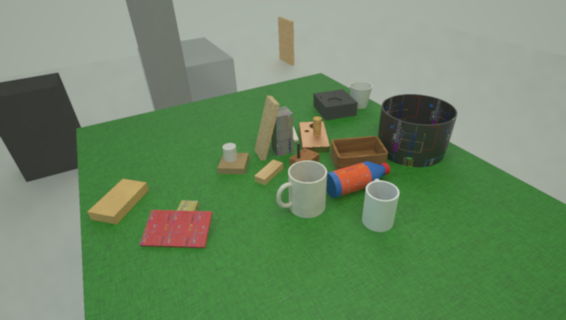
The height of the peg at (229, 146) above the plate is 0.04m.
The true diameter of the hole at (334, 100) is 0.05m.
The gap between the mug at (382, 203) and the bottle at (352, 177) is 0.03m.
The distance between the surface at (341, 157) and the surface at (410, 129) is 0.19m.
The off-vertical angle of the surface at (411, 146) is 2°.
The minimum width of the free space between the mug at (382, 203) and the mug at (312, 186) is 0.09m.
